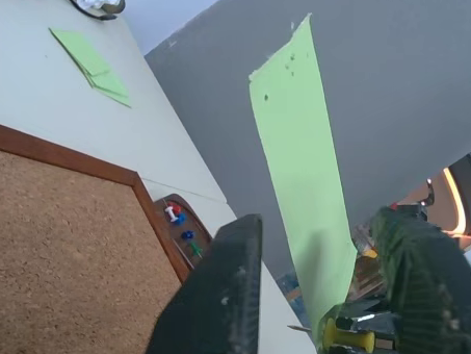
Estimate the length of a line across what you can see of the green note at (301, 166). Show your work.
Actual size ≈ 7.3 cm
Edge pixels: (278, 50), (330, 309)
Apparent size = √((330 - 278)² + (309 - 50)²) = 264 px
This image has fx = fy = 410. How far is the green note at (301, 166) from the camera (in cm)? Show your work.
Distance = focal length × actual size / apparent size = 410 × 7.3 / 264 = 11.3 cm
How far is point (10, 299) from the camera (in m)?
0.164
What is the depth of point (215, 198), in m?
0.579
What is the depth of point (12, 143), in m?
0.225
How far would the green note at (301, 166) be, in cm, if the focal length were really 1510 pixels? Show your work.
Distance = focal length × actual size / apparent size = 1510 × 7.3 / 264 = 41.8 cm
